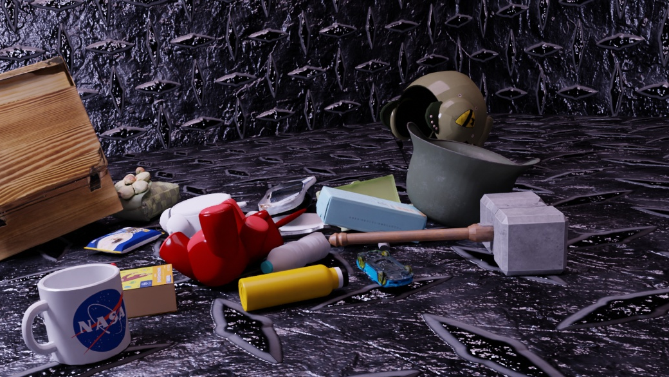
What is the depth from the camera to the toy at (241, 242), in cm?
91.0
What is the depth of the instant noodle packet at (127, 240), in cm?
114.2
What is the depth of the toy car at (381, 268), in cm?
82.0
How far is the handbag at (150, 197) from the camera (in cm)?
138.1
